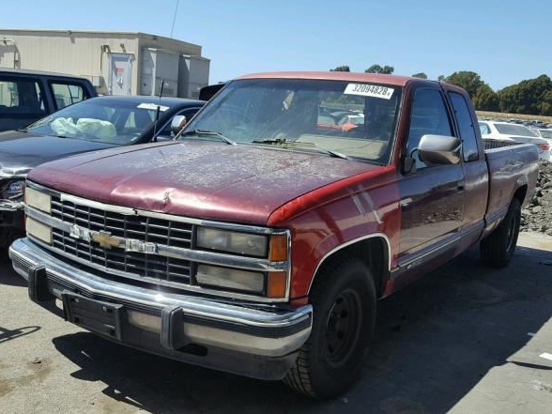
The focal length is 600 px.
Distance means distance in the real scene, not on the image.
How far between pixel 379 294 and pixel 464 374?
827mm

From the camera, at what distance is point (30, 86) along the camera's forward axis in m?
7.98

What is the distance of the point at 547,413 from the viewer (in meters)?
3.62

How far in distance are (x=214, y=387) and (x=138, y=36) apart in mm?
20198

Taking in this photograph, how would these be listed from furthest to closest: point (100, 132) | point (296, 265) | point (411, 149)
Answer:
1. point (100, 132)
2. point (411, 149)
3. point (296, 265)

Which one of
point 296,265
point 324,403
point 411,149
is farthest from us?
point 411,149

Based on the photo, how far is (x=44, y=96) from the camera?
807 cm

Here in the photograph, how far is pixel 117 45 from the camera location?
899 inches

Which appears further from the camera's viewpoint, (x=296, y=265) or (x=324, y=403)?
(x=324, y=403)

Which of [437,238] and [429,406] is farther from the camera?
[437,238]

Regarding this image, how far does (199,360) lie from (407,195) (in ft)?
5.91

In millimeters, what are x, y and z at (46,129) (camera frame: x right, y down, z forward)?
(-2603, -884, 6797)

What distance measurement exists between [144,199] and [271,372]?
1.09 metres

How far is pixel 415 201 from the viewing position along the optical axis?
410 cm

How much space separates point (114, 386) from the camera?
11.7ft

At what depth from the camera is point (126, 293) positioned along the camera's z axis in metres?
3.09

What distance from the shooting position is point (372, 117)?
425cm

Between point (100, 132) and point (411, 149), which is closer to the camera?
point (411, 149)

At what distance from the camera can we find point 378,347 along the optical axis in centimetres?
448

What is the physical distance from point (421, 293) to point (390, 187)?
2530mm

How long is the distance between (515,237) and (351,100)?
4.03 metres

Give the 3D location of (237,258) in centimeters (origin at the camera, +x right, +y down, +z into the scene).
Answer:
(-19, 25, 292)

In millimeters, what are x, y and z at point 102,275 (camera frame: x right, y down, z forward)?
(-960, 380, 3316)
